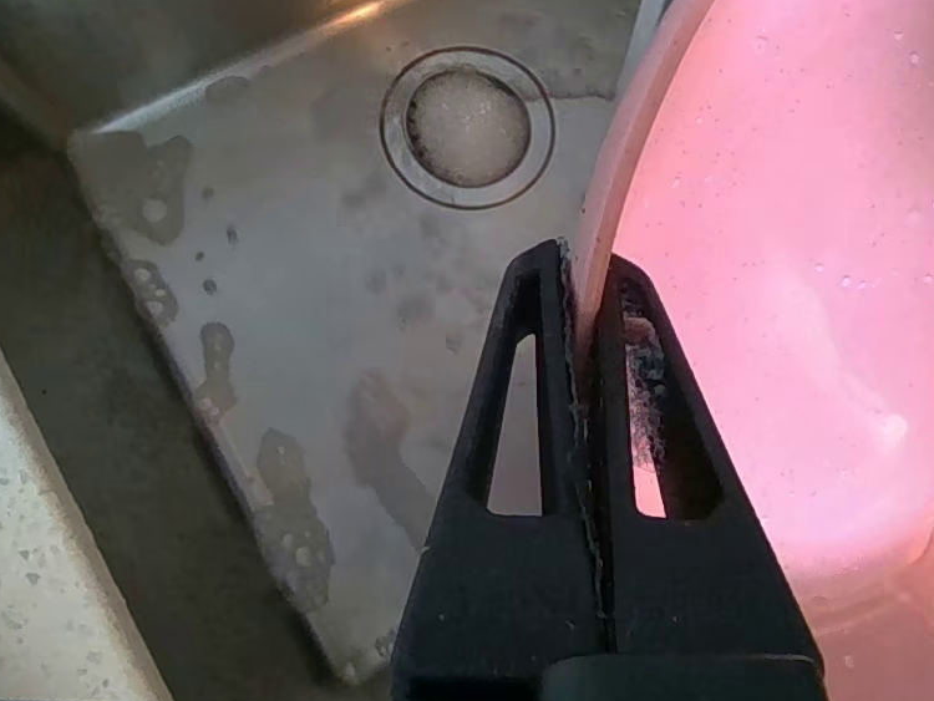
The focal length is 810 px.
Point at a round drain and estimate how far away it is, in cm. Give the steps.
Location: (466, 112)
Edges: (381, 128), (553, 128)
Size in pixels = 553 - 381 = 172 px
Real size ≈ 11.7 cm
Depth = focal length * real size / size in pixels = 810 * 11.7 / 172 = 55.1 cm
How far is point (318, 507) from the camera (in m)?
0.479
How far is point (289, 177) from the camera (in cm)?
52.5
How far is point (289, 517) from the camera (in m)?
0.475
